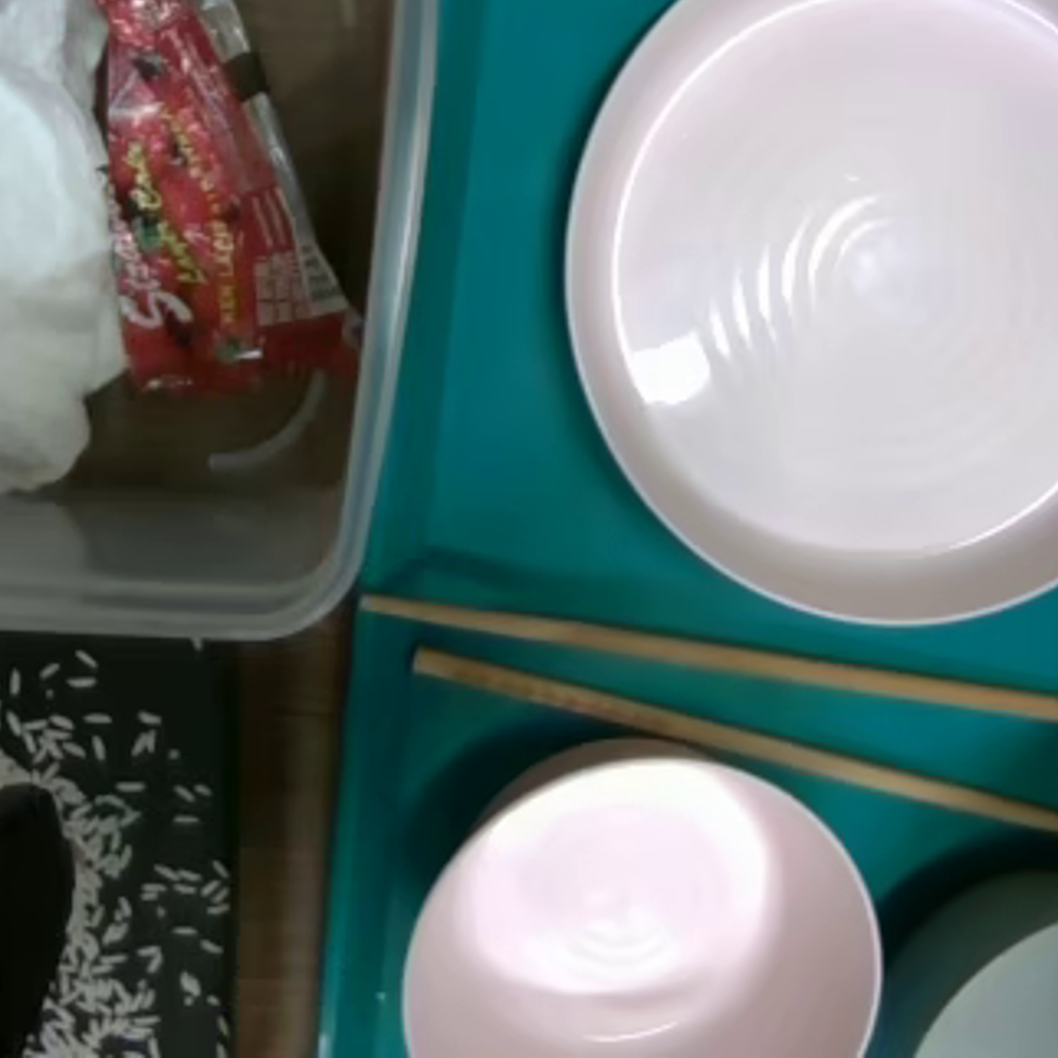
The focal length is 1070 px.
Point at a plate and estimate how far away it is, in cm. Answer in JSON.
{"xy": [905, 221], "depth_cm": 29.6}
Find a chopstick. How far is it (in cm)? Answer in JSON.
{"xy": [694, 652], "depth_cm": 30.0}
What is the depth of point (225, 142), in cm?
26.0
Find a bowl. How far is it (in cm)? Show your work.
Pixel: (642, 924)
Opposite edges: (428, 900), (869, 900)
Apparent size = 869 - 428 = 441 px
True size ≈ 12.0 cm
Distance = focal length · true size / apparent size = 1070 · 12.0 / 441 = 29.1 cm
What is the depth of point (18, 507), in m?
0.261
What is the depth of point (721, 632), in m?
0.306
